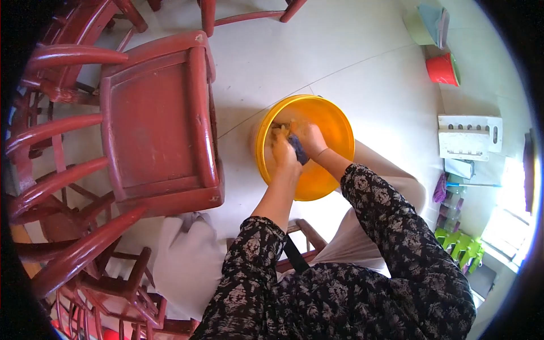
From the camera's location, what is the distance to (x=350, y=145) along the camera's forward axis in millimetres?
450

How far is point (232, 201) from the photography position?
66.6 centimetres

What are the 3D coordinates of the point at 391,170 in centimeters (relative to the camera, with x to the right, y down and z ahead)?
(30.9, -0.2, 36.6)

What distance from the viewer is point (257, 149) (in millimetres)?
395

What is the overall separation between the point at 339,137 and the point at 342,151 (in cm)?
4.3

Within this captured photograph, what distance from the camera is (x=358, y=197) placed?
1.032 ft

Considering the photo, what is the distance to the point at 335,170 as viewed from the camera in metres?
0.371

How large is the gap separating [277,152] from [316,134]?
104 mm

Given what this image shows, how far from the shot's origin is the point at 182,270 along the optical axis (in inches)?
7.50

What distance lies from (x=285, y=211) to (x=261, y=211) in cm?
4.9

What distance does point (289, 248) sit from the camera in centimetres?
39.4

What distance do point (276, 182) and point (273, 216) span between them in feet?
0.245

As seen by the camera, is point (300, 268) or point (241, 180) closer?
point (300, 268)

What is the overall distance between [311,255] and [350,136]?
1.281ft

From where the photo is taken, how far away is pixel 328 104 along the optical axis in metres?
0.397

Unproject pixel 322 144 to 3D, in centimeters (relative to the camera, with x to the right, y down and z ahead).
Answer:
(12.8, -6.5, 41.2)

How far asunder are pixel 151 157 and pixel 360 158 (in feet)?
1.664

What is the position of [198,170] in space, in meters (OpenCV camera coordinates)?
(-0.140, -0.002, 0.319)

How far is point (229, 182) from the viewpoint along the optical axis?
0.652 metres
